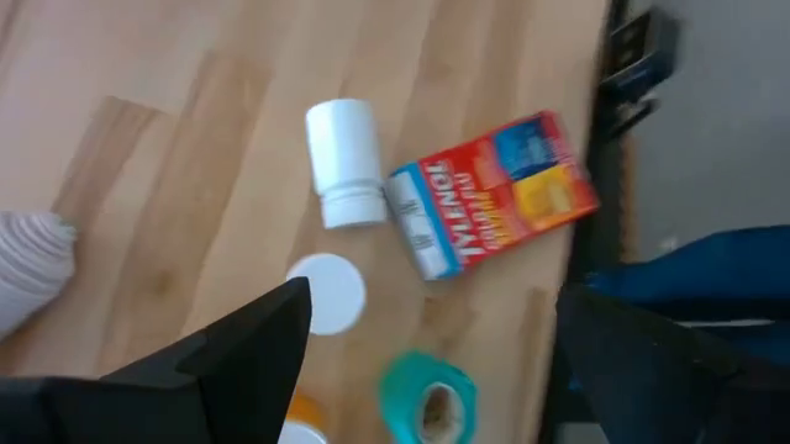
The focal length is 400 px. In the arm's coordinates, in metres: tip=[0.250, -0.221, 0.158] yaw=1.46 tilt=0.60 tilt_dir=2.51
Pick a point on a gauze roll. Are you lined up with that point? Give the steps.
Gauze roll: at (27, 265)
Going straight down, the gripper lands at: (371, 294)
Gap right in the picture ≈ -0.147 m
Gap up in the picture ≈ 0.013 m
Picture right, in the arm's axes = (cos(yaw), sin(yaw)) = (cos(1.46), sin(1.46)) = (0.111, 0.994)
Picture up, in the arm's axes = (-sin(yaw), cos(yaw)) = (-0.994, 0.111)
Move = gap right × picture right + gap up × picture up = -0.147 × (0.111, 0.994) + 0.013 × (-0.994, 0.111) = (-0.029, -0.145) m
Target = tip + move = (0.250, -0.221) + (-0.029, -0.145) = (0.221, -0.366) m
Length of the move = √((-0.029)² + (-0.145)²) = 0.148 m
Lined up (within 0.02 m)? 0.148 ≥ 0.02, so no
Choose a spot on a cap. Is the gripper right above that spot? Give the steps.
Cap: at (328, 294)
Going straight down, the gripper lands at: (371, 294)
Gap right in the picture ≈ -0.018 m
Gap up in the picture ≈ 0.000 m
Picture right, in the arm's axes = (cos(yaw), sin(yaw)) = (cos(1.46), sin(1.46)) = (0.111, 0.994)
Picture up, in the arm's axes = (-sin(yaw), cos(yaw)) = (-0.994, 0.111)
Move = gap right × picture right + gap up × picture up = -0.018 × (0.111, 0.994) + 0.000 × (-0.994, 0.111) = (-0.002, -0.018) m
Target = tip + move = (0.250, -0.221) + (-0.002, -0.018) = (0.248, -0.239) m
Length of the move = √((-0.002)² + (-0.018)²) = 0.018 m
Lined up (within 0.02 m)? 0.018 < 0.02, so yes
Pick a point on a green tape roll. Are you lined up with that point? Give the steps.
Green tape roll: at (427, 397)
Going straight down, the gripper lands at: (371, 294)
Gap right in the picture ≈ 0.033 m
Gap up in the picture ≈ -0.050 m
Picture right, in the arm's axes = (cos(yaw), sin(yaw)) = (cos(1.46), sin(1.46)) = (0.111, 0.994)
Picture up, in the arm's axes = (-sin(yaw), cos(yaw)) = (-0.994, 0.111)
Move = gap right × picture right + gap up × picture up = 0.033 × (0.111, 0.994) + (-0.050) × (-0.994, 0.111) = (0.053, 0.027) m
Target = tip + move = (0.250, -0.221) + (0.053, 0.027) = (0.303, -0.194) m
Length of the move = √(0.053² + 0.027²) = 0.059 m
Lined up (within 0.02 m)? 0.059 ≥ 0.02, so no
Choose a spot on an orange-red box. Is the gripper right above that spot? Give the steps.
Orange-red box: at (494, 193)
Going straight down, the gripper lands at: (371, 294)
Gap right in the picture ≈ 0.087 m
Gap up in the picture ≈ 0.061 m
Picture right, in the arm's axes = (cos(yaw), sin(yaw)) = (cos(1.46), sin(1.46)) = (0.111, 0.994)
Picture up, in the arm's axes = (-sin(yaw), cos(yaw)) = (-0.994, 0.111)
Move = gap right × picture right + gap up × picture up = 0.087 × (0.111, 0.994) + 0.061 × (-0.994, 0.111) = (-0.051, 0.093) m
Target = tip + move = (0.250, -0.221) + (-0.051, 0.093) = (0.199, -0.128) m
Length of the move = √((-0.051)² + 0.093²) = 0.106 m
Lined up (within 0.02 m)? 0.106 ≥ 0.02, so no
